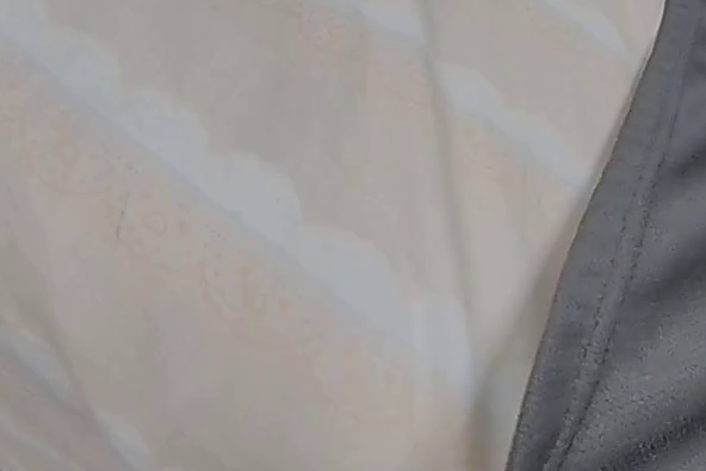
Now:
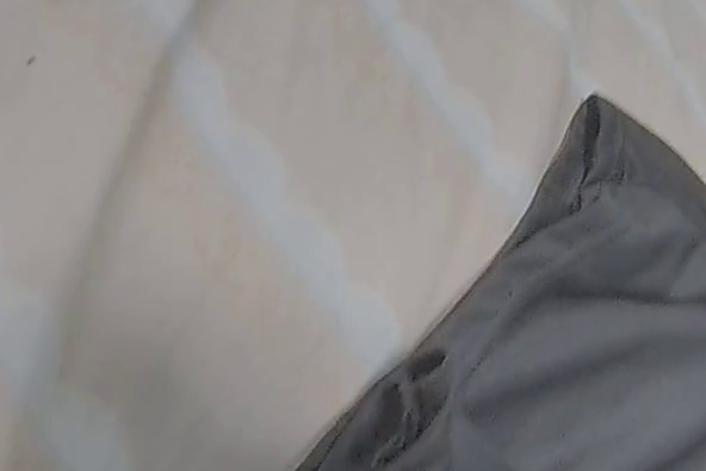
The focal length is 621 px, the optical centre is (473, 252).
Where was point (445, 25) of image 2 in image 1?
out of view
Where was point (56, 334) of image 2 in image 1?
[419, 31]
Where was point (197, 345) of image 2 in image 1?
[506, 38]
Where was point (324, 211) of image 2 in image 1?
out of view
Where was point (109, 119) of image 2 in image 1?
out of view
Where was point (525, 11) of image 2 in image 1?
out of view
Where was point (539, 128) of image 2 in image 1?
out of view
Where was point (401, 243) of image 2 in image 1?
out of view
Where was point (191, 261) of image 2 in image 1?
out of view
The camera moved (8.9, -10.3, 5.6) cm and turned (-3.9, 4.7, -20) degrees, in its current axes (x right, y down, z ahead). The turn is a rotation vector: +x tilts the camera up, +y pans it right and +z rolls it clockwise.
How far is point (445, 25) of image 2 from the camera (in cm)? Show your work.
In image 1: out of view, so can't triangulate
Depth by eye ~ 22.5 cm
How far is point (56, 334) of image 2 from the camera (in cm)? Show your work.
In image 1: (419, 31)
Lens distortion: too large to triangulate
Depth by eye ~ 12.4 cm
